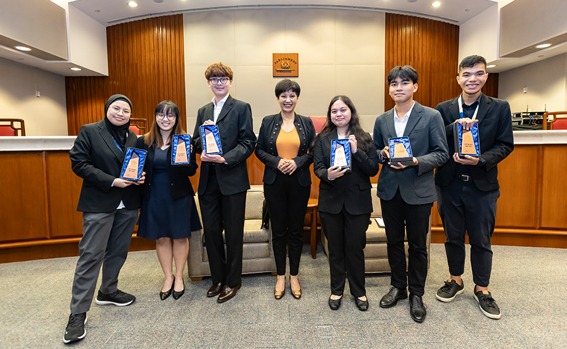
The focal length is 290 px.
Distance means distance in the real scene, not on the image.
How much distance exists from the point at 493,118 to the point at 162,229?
2473 mm

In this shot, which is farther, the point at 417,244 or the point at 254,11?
the point at 254,11

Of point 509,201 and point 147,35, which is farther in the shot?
point 147,35

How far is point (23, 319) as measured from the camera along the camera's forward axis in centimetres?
205

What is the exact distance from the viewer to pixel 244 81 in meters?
6.64

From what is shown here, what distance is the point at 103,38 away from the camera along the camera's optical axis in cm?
671

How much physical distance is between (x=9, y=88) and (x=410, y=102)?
25.5 feet

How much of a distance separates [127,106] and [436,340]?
2484 mm

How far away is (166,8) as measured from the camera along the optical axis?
6.33 meters

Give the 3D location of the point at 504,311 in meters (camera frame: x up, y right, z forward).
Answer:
(-0.96, 1.56, 2.06)

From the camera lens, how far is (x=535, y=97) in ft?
21.5

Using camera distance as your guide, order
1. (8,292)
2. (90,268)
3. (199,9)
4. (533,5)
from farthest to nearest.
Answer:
(199,9) → (533,5) → (8,292) → (90,268)

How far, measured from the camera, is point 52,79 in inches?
272

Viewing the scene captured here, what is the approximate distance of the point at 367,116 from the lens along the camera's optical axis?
22.4 ft

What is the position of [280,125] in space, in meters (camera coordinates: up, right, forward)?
(0.37, -0.02, 2.22)

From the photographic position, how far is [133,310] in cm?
216

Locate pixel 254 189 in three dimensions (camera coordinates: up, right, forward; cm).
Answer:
(-16, -30, 312)

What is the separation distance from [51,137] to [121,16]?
471 centimetres

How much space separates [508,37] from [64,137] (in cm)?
757

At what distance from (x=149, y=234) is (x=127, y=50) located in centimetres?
627

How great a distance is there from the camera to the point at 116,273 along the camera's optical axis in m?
2.22

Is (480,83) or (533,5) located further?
(533,5)

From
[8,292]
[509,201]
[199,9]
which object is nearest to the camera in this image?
[8,292]
